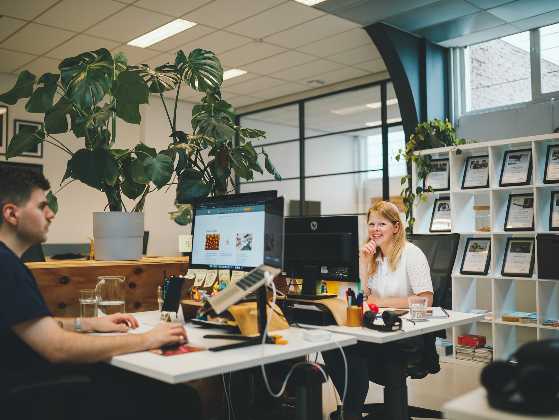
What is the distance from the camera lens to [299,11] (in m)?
4.58

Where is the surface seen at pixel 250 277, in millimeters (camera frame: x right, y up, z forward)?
(-89, -210, 1505)

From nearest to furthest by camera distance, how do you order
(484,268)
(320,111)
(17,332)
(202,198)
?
1. (17,332)
2. (202,198)
3. (484,268)
4. (320,111)

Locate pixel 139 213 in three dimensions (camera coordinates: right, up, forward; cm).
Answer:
(-70, -2, 241)

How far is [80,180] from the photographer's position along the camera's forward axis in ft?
6.96

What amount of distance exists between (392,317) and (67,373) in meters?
1.10

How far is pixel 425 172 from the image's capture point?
469 centimetres

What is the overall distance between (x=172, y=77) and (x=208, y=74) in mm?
210

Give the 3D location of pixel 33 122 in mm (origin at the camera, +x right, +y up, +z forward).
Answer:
(-3181, 1135, 6220)

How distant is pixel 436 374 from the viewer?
12.9 ft

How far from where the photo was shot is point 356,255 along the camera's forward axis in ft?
6.65

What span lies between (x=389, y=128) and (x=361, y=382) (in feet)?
14.6

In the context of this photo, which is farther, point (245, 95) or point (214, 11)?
point (245, 95)

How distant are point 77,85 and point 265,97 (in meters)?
5.42

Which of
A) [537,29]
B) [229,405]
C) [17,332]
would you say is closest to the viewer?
[17,332]

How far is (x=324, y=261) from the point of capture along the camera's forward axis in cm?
207

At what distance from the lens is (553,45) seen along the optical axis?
486cm

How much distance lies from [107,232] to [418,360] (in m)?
1.54

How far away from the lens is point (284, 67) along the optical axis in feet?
19.9

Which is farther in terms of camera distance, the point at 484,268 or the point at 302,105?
the point at 302,105

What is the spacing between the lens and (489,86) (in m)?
5.30

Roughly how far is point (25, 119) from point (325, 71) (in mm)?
3908

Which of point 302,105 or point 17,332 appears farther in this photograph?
point 302,105
